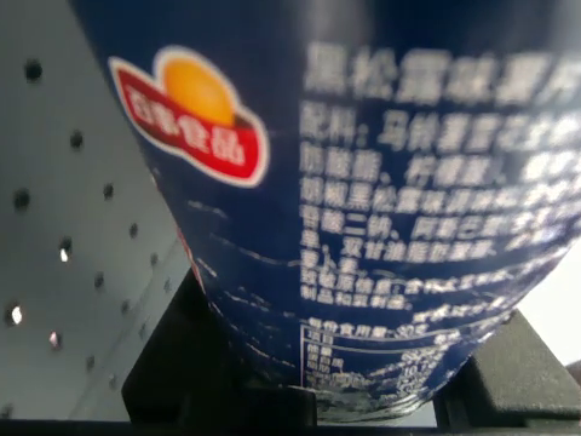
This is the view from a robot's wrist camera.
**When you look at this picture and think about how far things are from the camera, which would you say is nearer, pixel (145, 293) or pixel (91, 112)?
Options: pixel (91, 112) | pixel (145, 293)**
pixel (91, 112)

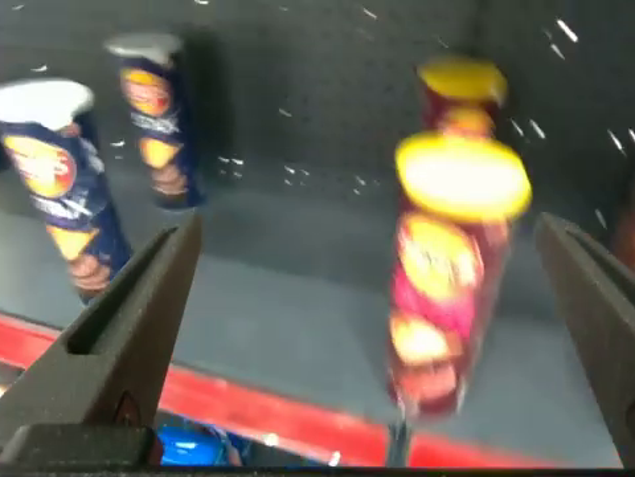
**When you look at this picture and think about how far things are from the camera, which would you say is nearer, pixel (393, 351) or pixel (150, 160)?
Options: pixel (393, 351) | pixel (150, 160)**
pixel (393, 351)

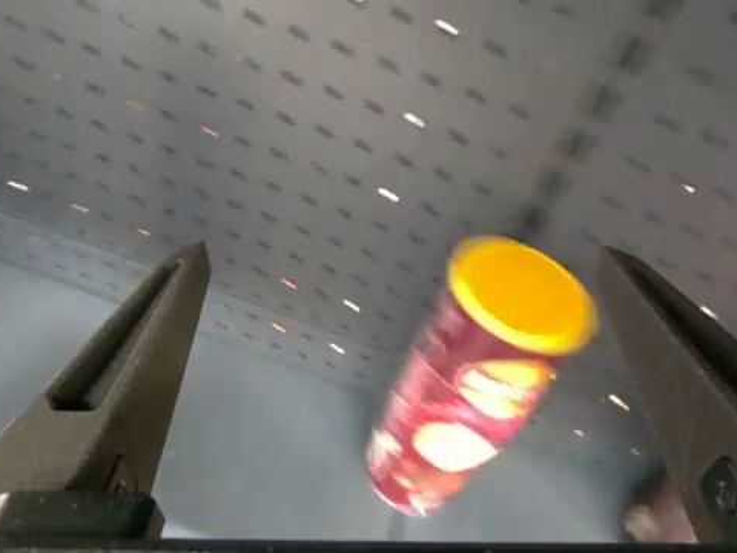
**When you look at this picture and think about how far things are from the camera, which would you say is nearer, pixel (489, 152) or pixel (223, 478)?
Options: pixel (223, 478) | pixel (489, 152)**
pixel (489, 152)

